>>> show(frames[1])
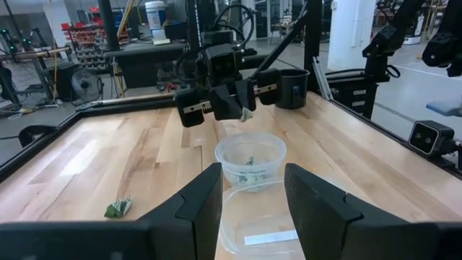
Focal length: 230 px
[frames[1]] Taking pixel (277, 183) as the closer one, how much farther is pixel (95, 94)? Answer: by 290.8 centimeters
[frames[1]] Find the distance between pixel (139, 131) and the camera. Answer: That's 57.4 centimeters.
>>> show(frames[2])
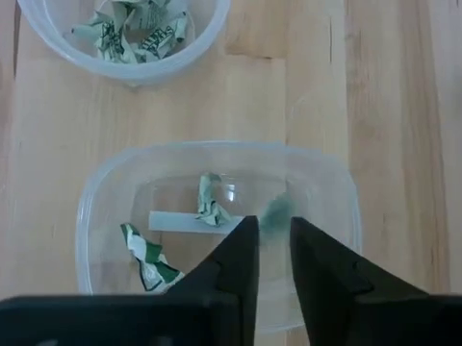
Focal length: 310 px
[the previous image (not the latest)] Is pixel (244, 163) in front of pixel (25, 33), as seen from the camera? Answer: Yes
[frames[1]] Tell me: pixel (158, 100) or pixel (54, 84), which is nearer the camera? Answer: Pixel (158, 100) is closer.
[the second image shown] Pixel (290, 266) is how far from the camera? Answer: 22.0 centimeters.
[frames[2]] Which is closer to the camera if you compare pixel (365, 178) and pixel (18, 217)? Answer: That's pixel (18, 217).
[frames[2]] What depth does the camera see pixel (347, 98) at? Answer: About 24.7 centimeters.
